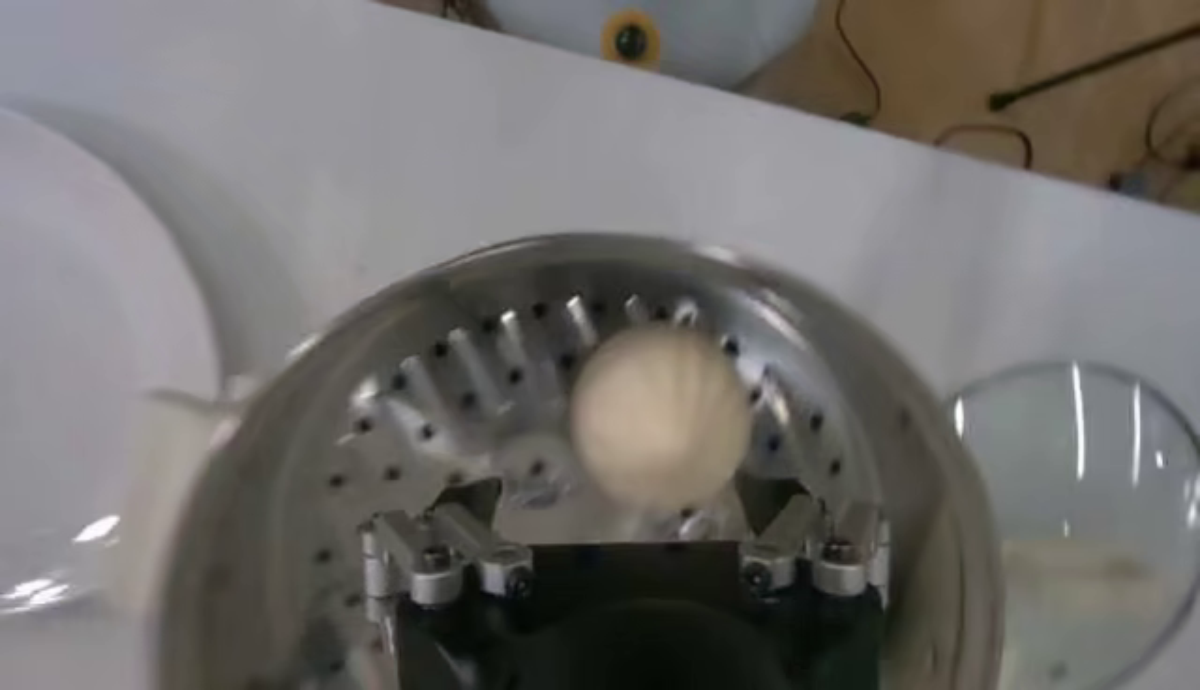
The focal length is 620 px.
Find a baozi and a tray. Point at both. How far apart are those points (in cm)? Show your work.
Baozi: pixel (647, 417), depth ≈ 23.3 cm
Tray: pixel (404, 441), depth ≈ 27.0 cm
Gap across the image ≈ 10.5 cm
Depth gap = 27.0 - 23.3 = 3.7 cm
Total distance = sqrt(gap across the image^2 + depth gap^2) = sqrt(10.5^2 + 3.7^2) = 11.1 cm
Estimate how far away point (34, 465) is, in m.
0.390
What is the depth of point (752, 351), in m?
0.270
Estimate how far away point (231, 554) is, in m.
0.243
